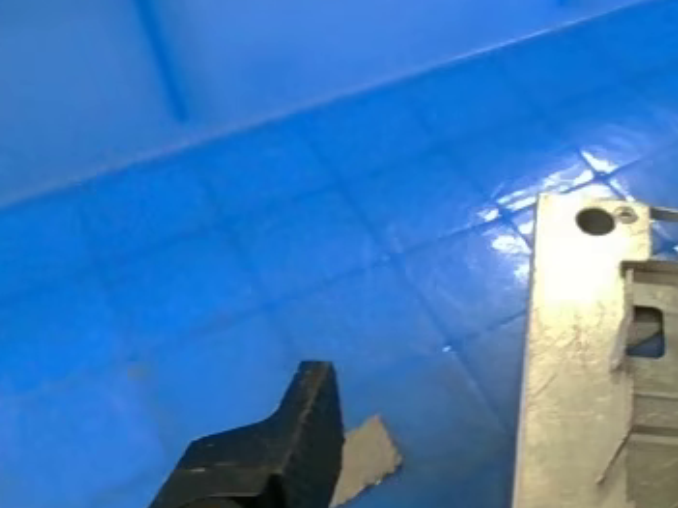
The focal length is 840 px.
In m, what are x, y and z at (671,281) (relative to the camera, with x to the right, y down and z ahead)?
(0.084, 0.006, 0.202)

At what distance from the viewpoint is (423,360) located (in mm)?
209

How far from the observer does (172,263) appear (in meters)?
0.242

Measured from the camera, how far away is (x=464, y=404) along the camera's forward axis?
0.199m

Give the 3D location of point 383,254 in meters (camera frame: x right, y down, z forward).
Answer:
(0.013, 0.000, 0.235)

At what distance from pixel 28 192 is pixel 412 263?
0.372ft

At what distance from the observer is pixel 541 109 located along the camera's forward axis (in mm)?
266

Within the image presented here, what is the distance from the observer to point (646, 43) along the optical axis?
0.926ft

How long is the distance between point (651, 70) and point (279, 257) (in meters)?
0.139

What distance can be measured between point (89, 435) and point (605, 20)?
21.4 cm

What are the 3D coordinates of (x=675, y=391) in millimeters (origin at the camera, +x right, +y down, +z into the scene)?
(77, 31, 181)

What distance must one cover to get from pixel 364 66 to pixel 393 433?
0.128 m

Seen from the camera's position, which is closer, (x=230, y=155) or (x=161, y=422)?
(x=161, y=422)

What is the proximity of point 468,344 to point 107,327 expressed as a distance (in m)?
0.092

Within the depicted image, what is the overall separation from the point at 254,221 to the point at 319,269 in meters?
0.027

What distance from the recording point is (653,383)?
182 mm

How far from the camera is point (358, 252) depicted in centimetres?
23.7

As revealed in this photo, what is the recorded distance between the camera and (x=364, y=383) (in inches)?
8.18

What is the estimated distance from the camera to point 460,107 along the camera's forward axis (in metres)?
0.271
